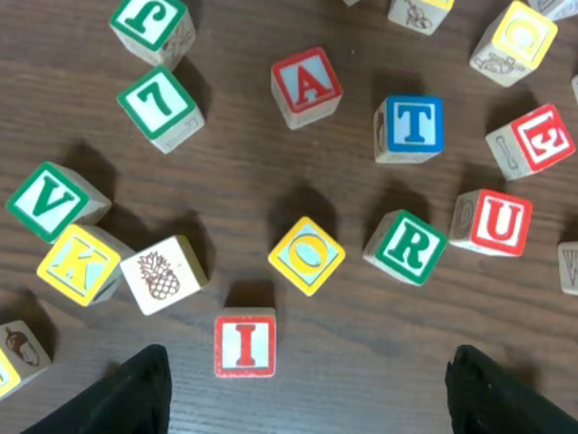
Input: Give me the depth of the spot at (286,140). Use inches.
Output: Roughly 10.0 in.
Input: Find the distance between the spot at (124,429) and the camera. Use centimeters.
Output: It's 7.8 cm away.
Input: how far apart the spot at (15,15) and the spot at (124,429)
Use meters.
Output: It's about 0.264 m.
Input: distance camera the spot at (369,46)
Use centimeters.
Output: The spot at (369,46) sits about 25.9 cm away.
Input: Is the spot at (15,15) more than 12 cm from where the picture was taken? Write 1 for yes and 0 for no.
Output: 1
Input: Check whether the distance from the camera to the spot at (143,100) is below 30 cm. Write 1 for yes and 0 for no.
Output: 1
